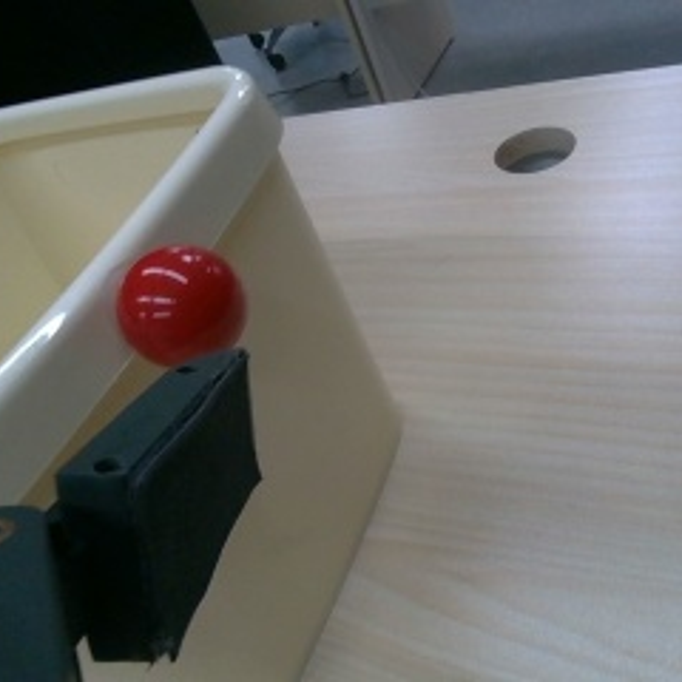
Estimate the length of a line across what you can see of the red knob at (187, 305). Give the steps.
True size ≈ 2.5 cm
Endpoints: (117, 305), (245, 305)
Size in the image = 245 - 117 = 128 px
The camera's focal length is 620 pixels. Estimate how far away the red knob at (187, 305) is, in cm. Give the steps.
Distance from the camera = focal length · true size / size in the image = 620 · 2.5 / 128 = 12.1 cm
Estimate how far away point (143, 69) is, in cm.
148.6
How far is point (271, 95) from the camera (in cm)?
229.4
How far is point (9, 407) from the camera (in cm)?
10.8
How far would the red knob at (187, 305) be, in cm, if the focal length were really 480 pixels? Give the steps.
Distance from the camera = focal length · true size / size in the image = 480 · 2.5 / 128 = 9.4 cm
